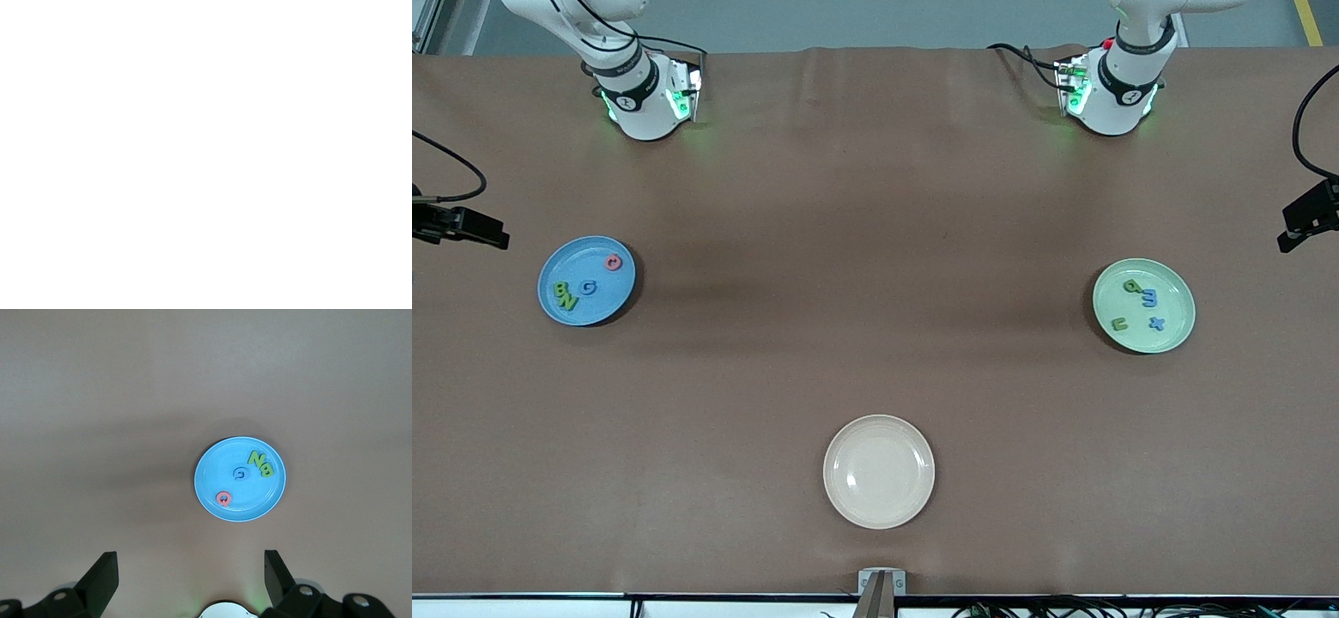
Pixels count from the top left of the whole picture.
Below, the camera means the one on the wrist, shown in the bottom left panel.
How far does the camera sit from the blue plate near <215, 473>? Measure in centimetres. Around 55.2 centimetres.
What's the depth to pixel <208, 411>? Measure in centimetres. Roughly 51.7 centimetres.
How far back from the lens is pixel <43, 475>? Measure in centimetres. About 56.0 centimetres.
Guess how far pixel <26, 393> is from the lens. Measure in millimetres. Looks like 505 millimetres.
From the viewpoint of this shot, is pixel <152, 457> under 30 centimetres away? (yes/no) no
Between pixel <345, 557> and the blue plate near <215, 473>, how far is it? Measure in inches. It's about 15.9 inches.
